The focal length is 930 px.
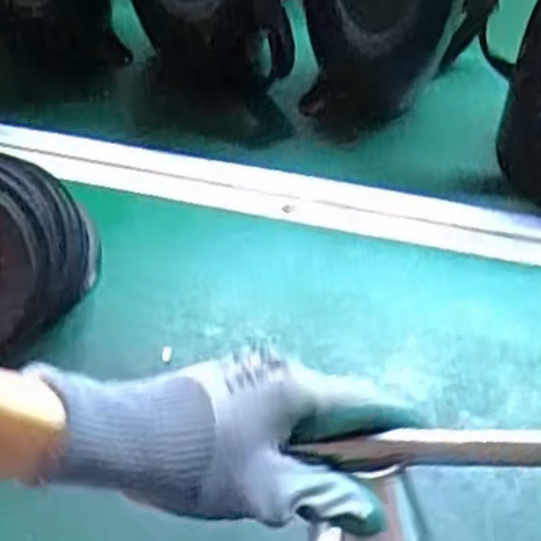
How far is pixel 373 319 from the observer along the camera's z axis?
0.62 m

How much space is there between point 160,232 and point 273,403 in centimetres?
29.0

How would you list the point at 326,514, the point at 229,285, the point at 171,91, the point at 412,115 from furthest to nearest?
1. the point at 171,91
2. the point at 412,115
3. the point at 229,285
4. the point at 326,514

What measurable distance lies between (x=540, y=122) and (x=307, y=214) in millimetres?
185

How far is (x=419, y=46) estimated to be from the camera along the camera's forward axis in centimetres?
72.9

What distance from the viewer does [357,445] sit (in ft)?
1.47

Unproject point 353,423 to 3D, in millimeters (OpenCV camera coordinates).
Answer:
(40, 74, 444)

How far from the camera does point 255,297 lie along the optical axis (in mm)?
646

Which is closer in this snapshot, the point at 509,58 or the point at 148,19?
the point at 509,58

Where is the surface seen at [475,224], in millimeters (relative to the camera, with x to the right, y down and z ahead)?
(150, -34, 671)

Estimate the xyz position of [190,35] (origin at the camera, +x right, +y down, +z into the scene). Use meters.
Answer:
(-0.066, -0.196, 0.782)

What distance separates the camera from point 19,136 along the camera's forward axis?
0.73 m

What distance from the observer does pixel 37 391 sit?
1.284ft

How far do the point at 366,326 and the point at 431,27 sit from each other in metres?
0.25

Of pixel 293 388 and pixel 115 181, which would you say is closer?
pixel 293 388

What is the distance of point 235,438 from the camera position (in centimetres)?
41.0

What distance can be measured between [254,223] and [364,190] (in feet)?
0.28

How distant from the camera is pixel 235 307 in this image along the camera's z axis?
644 mm

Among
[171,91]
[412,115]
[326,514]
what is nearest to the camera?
[326,514]

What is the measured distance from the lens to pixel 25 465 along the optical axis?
39.3cm

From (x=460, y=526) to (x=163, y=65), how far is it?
482 mm

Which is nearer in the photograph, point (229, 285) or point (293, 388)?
point (293, 388)

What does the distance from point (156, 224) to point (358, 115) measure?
0.20 meters
